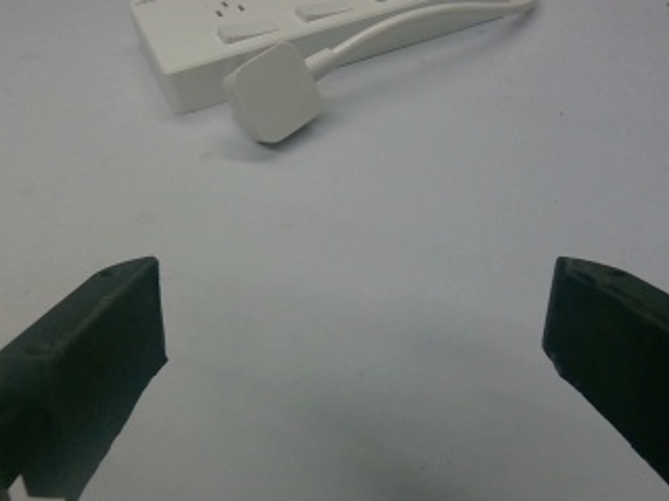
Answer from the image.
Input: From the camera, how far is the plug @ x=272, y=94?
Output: 20.1 centimetres
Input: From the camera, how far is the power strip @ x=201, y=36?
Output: 23.5 centimetres
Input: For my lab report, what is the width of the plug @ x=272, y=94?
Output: 4.0 centimetres
